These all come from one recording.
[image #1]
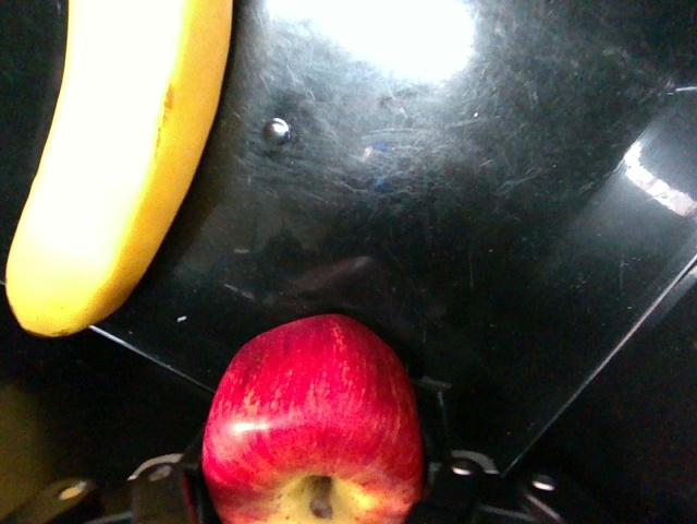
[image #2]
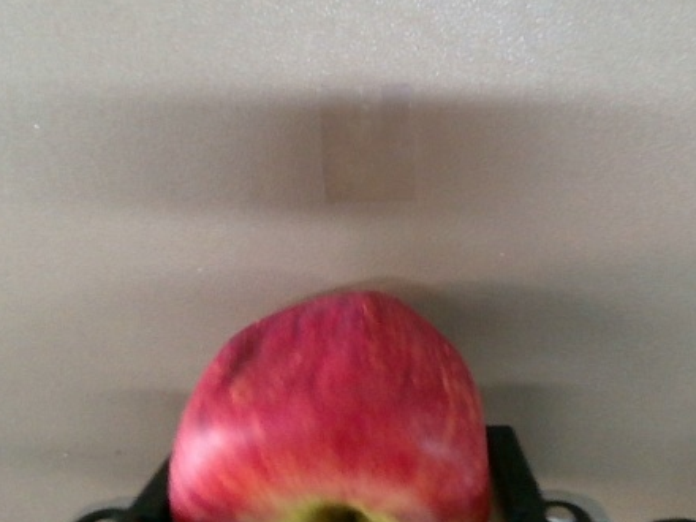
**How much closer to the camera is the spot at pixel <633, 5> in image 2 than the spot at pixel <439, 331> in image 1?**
0.028 metres.

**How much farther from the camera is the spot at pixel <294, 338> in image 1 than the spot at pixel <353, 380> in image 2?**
0.021 metres.

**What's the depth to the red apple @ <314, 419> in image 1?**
~0.110 metres.

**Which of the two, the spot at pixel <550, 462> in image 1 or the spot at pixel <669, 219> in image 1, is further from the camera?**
The spot at pixel <550, 462> in image 1.

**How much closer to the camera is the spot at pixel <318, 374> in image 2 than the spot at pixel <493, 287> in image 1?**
0.043 metres.

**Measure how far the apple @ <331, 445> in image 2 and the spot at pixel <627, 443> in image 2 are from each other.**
~0.103 metres.

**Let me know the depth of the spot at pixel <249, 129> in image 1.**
~0.146 metres.

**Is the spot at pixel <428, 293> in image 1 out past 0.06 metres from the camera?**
Yes.

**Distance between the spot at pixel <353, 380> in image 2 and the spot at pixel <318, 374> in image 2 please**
~0.007 metres.

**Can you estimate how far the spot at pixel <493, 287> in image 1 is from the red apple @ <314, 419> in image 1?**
~0.083 metres.

